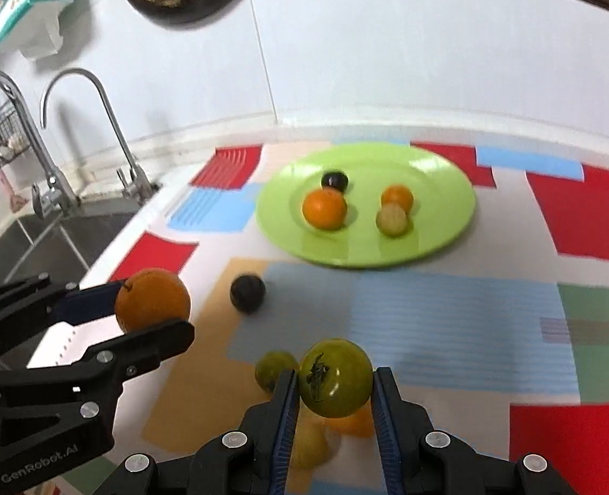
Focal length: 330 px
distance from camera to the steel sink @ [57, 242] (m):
0.544
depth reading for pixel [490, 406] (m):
0.158
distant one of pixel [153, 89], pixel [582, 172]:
pixel [153, 89]
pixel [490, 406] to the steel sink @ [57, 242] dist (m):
0.743
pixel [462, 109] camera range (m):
0.361
